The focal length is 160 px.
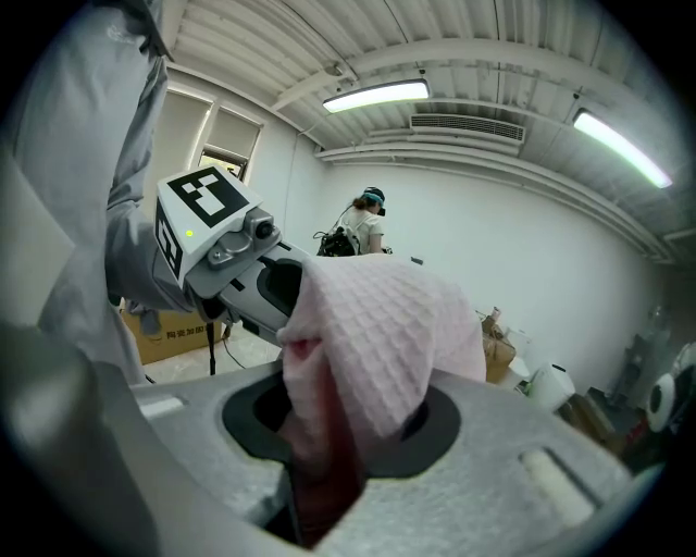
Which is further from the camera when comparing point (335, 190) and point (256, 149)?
point (335, 190)

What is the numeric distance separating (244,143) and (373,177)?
2.12m

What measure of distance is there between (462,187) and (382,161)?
1.30 metres

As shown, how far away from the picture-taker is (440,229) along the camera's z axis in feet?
6.54

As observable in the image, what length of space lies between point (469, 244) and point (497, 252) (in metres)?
0.38

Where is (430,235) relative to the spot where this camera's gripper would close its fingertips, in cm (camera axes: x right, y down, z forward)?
(117.1, -60.1, 197.6)

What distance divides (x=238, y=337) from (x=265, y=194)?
2155 millimetres

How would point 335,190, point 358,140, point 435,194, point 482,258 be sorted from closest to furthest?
point 482,258 < point 435,194 < point 358,140 < point 335,190

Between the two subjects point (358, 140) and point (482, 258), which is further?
point (358, 140)

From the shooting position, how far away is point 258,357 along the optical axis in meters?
1.19

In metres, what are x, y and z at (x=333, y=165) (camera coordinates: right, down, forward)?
(-0.237, -2.193, 2.942)

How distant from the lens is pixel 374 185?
98.58 inches

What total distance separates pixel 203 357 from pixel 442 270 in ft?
8.96

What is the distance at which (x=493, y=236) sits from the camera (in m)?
1.61

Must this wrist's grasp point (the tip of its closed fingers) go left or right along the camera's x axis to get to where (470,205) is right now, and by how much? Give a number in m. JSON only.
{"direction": "right", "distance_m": 1.629}

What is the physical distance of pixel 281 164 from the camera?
2.33 m

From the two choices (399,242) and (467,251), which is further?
(399,242)

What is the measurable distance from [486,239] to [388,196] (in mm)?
1525

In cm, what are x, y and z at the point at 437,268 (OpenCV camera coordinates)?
(124.6, -9.8, 205.0)

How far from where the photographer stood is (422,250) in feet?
7.07

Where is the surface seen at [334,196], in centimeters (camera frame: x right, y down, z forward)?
(-20.7, -151.5, 297.5)

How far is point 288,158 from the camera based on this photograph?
2.37 m

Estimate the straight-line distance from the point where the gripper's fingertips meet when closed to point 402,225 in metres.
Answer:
2.48

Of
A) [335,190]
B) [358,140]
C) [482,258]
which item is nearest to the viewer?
[482,258]

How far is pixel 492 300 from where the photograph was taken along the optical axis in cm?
164.7

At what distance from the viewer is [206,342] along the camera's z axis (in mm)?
1090
